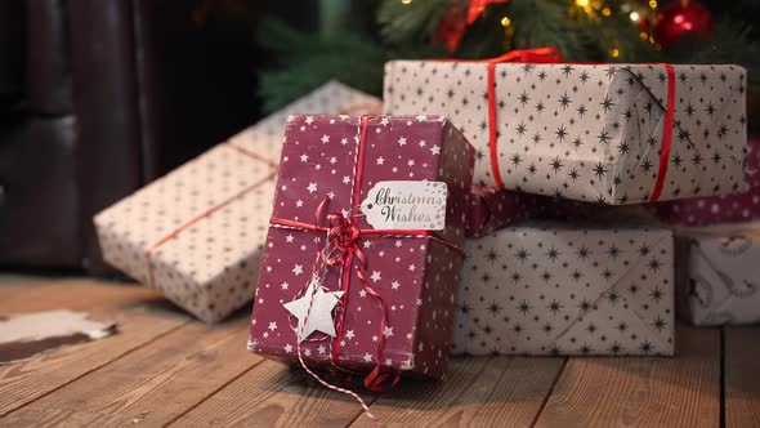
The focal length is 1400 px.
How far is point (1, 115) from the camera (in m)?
1.600
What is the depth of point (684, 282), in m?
1.380
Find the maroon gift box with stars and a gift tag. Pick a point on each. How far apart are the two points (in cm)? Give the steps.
Maroon gift box with stars: at (362, 248), depth ≈ 116.6 cm
Gift tag: at (406, 205), depth ≈ 115.9 cm
Gap across the image ≈ 5.1 cm
Depth gap = 116.6 − 115.9 = 0.7 cm
Total distance = √(gap across the image² + depth gap²) = √(5.1² + 0.7²) = 5.1 cm
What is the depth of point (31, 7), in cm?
155.1
